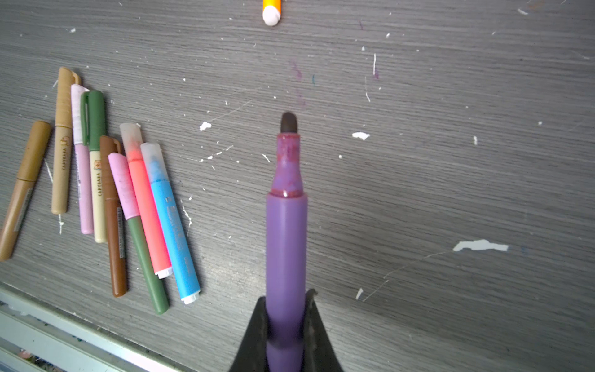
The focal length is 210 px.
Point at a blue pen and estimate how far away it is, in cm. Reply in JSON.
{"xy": [187, 281], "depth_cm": 16.9}
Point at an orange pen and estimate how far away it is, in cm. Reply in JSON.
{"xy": [129, 128], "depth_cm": 19.1}
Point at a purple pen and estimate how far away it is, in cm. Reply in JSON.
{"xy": [286, 198], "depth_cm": 6.6}
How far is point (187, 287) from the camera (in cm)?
16.8
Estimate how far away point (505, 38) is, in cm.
15.6
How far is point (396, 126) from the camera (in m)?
0.163
